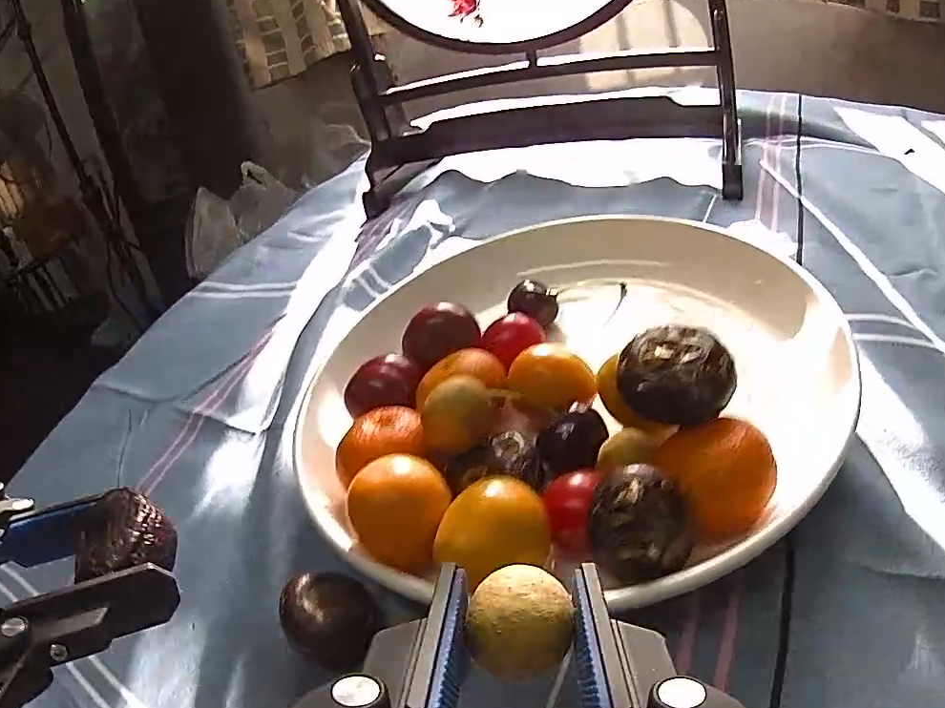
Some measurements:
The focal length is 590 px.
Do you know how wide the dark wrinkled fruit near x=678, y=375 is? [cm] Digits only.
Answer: 4.2
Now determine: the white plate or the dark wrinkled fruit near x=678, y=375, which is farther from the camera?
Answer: white plate
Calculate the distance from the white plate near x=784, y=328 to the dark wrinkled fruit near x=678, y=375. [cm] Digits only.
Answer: 10.9
